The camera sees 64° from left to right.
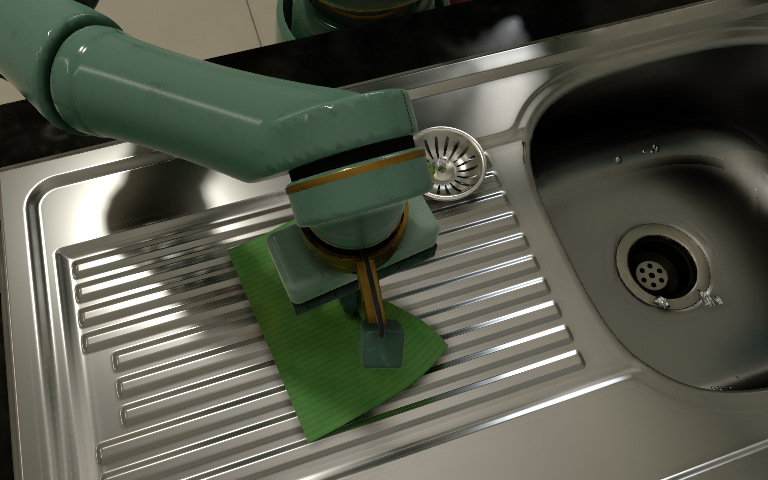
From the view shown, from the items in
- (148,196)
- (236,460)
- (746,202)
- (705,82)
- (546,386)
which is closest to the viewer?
(236,460)

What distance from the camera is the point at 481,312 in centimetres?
53.8

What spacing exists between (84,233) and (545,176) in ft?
1.769

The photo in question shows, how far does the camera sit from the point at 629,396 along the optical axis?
0.508 metres

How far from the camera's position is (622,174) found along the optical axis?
0.818 m

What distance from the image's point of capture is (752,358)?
0.715m

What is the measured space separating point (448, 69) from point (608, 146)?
28.3 cm

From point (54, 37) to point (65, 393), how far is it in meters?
0.278

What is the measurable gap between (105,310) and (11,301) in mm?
77

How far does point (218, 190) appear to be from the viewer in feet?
1.897

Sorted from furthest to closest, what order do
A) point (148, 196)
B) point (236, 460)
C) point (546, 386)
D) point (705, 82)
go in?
point (705, 82) → point (148, 196) → point (546, 386) → point (236, 460)

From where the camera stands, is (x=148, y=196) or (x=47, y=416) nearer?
(x=47, y=416)

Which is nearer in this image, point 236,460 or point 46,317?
point 236,460

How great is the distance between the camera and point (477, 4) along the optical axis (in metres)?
0.688

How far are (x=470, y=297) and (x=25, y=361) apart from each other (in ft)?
1.217

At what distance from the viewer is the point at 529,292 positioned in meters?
0.546

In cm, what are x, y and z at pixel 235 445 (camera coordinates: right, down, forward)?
(-11.6, 16.0, 48.2)

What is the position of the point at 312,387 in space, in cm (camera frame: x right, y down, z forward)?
(-5.8, 11.9, 50.1)

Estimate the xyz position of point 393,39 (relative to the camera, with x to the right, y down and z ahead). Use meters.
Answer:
(0.010, -0.214, 0.662)

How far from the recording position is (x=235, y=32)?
5.767ft

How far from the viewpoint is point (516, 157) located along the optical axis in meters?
0.611

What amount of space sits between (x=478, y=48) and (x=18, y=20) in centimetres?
43.4
